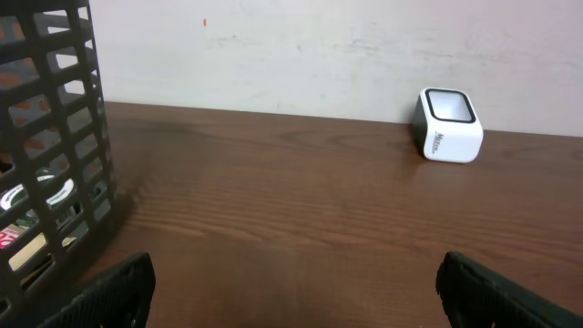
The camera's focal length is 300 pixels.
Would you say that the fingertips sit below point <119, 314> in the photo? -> No.
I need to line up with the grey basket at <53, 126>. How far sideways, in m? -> Something like 0.166m to the left.
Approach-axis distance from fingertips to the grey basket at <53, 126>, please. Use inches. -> Approximately 4.8in.
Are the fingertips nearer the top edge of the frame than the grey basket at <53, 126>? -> No.
